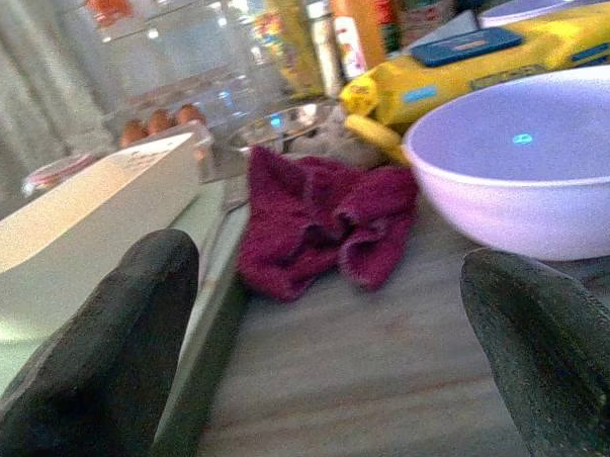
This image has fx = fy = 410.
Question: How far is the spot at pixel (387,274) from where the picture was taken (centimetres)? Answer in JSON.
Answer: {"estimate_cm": 20.6}

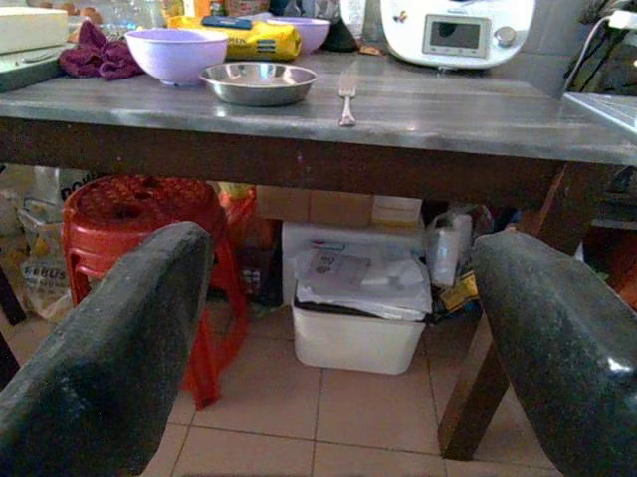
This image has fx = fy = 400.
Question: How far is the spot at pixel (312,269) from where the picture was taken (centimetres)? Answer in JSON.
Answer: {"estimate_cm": 95.6}

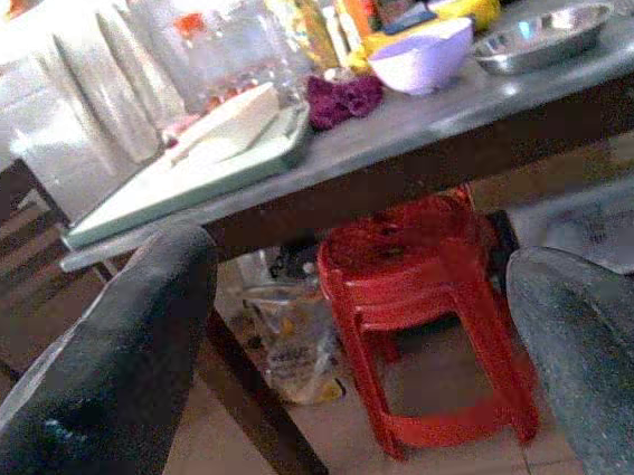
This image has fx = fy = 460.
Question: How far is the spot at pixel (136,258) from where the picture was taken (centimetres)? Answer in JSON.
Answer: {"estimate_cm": 8.2}

